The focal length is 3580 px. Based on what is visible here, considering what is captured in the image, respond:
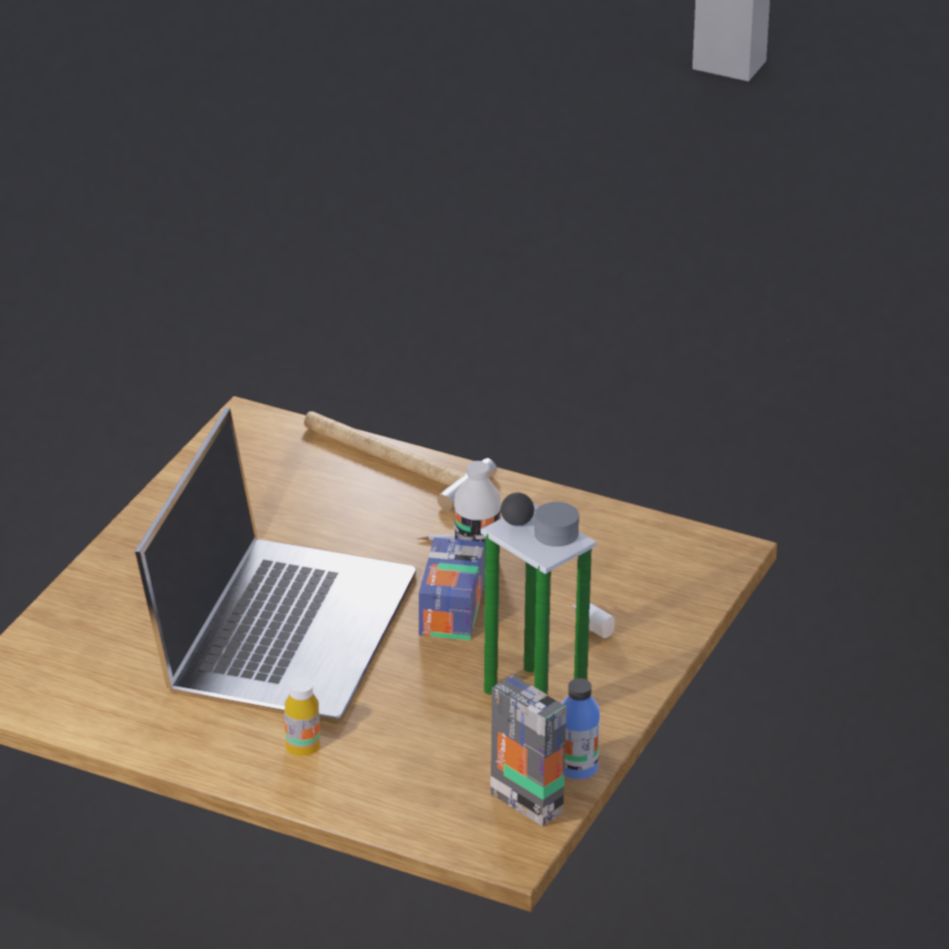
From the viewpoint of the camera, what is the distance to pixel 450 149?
24.363 feet

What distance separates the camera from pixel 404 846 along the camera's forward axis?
447.3 centimetres

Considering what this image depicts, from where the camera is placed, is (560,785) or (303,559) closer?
(560,785)

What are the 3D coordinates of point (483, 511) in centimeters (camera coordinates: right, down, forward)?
(1.2, 5.1, 488.8)

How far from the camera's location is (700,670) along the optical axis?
595.9 cm

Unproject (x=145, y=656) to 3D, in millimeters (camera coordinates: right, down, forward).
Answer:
(-440, 243, 4793)

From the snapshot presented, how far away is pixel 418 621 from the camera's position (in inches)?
189.83

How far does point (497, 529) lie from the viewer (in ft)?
15.07

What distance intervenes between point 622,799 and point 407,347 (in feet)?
4.55

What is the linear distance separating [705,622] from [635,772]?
2.992 feet

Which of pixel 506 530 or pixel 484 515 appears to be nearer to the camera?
pixel 506 530

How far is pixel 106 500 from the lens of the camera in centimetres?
635.6

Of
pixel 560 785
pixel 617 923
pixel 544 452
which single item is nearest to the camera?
pixel 560 785

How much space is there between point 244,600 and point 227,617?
0.143 feet

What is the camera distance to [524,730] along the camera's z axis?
4450 millimetres

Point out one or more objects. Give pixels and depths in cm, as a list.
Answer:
- laptop (256, 596): 488.5 cm
- charger (600, 622): 481.8 cm

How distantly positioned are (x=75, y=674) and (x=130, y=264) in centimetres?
237.7

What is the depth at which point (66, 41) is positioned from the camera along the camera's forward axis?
307.60 inches
